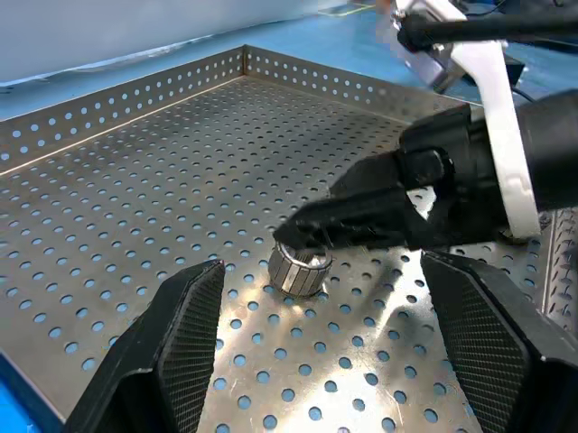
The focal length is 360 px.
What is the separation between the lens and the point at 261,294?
220mm

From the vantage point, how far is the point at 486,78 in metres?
0.12

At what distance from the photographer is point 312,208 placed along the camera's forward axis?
17.8 centimetres

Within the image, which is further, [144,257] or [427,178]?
[144,257]

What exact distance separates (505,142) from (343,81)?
0.34m

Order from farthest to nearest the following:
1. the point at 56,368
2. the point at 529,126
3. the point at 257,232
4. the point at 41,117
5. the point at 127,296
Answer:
the point at 41,117 → the point at 257,232 → the point at 127,296 → the point at 56,368 → the point at 529,126

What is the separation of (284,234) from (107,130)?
27.5 cm

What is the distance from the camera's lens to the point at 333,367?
0.19 meters

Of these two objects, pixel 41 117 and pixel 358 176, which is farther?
pixel 41 117

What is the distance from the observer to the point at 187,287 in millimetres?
83

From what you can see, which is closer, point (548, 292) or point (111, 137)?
point (548, 292)

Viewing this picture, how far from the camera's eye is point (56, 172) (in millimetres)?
310

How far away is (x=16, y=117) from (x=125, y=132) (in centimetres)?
9.5

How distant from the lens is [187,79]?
16.93 inches

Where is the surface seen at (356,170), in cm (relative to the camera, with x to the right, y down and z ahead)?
(4.1, -2.9, 22.1)

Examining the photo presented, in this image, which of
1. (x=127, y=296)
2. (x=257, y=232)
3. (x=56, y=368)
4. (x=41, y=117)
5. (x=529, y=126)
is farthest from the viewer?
(x=41, y=117)

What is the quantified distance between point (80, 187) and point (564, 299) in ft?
1.19

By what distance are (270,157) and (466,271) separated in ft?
0.90

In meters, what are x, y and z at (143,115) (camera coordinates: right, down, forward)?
(-0.164, -0.115, 0.398)

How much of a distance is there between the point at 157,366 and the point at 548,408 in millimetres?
67

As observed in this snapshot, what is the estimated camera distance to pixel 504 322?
68 mm

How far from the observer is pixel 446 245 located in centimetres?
17.0

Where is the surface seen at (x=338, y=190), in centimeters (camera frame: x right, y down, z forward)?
(3.1, -1.8, 22.9)
